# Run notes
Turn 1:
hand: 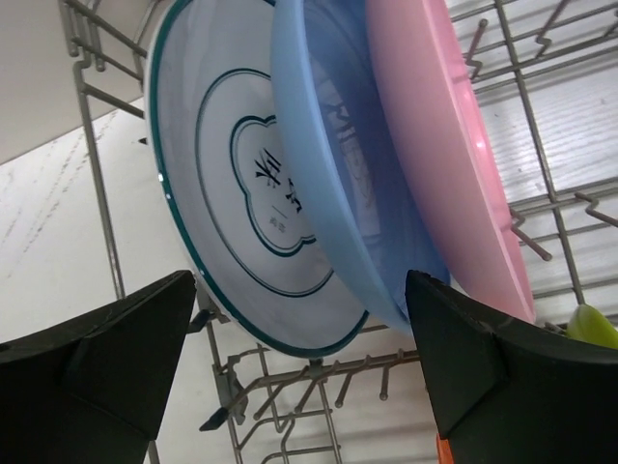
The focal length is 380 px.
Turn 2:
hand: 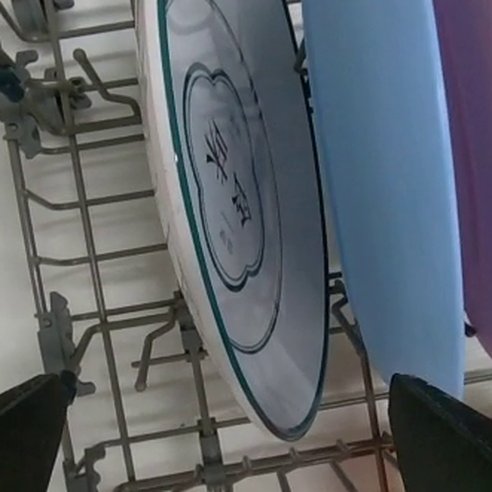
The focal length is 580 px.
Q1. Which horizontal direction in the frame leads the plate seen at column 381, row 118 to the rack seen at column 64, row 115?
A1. left

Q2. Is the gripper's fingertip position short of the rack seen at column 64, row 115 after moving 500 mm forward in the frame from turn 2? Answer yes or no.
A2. no

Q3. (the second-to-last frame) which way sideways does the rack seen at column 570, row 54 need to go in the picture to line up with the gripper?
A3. left

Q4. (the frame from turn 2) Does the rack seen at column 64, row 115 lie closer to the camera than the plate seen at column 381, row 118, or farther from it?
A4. farther

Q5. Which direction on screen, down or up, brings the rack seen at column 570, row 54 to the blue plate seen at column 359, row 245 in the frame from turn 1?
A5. down

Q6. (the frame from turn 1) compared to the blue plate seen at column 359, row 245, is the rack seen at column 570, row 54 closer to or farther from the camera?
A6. farther

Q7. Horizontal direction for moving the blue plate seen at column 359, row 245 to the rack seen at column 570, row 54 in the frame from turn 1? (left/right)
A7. right

